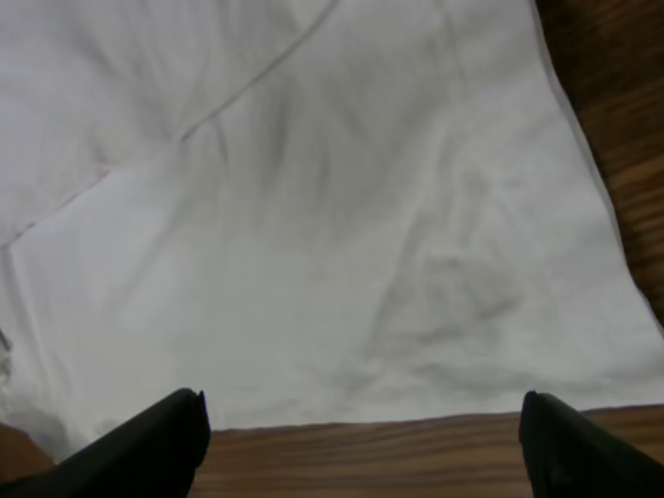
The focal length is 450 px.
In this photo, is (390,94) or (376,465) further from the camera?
(376,465)

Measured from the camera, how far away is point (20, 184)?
0.265m

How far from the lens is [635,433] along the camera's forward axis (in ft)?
0.530

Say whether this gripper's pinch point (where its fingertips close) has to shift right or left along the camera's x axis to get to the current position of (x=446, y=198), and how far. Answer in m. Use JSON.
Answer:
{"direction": "right", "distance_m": 0.032}

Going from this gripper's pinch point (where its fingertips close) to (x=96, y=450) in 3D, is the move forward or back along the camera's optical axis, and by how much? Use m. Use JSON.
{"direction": "back", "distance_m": 0.027}

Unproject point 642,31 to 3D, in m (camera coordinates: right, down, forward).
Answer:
(0.075, -0.053, 0.102)

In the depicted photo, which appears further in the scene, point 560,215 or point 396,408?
point 396,408

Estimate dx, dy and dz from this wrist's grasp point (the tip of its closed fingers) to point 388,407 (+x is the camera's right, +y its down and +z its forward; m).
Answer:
(0.021, 0.044, 0.125)

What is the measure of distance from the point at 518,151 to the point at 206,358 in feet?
0.710

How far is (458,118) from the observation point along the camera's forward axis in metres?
0.133

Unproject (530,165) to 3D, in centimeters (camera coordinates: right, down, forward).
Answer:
(6.0, -2.5, 13.0)

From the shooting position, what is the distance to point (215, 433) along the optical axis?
324 mm

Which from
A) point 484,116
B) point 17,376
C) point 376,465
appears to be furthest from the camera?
point 17,376

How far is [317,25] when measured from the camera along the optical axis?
0.455ft

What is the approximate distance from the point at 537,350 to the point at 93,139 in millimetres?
214

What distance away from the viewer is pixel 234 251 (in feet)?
0.695

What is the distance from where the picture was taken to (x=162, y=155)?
0.200 m

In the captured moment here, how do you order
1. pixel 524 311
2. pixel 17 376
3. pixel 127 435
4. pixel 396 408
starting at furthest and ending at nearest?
pixel 17 376 > pixel 396 408 > pixel 524 311 > pixel 127 435

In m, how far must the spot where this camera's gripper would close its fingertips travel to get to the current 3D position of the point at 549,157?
0.089

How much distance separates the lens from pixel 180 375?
11.86 inches

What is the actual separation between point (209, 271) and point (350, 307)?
0.078 m

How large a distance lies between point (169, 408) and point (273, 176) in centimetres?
11.1

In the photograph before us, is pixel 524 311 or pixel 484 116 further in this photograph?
pixel 524 311

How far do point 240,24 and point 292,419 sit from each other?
0.692 feet

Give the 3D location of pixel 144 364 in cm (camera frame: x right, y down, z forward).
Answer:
(-12.8, 7.9, 31.6)

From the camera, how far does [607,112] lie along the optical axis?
0.373 ft
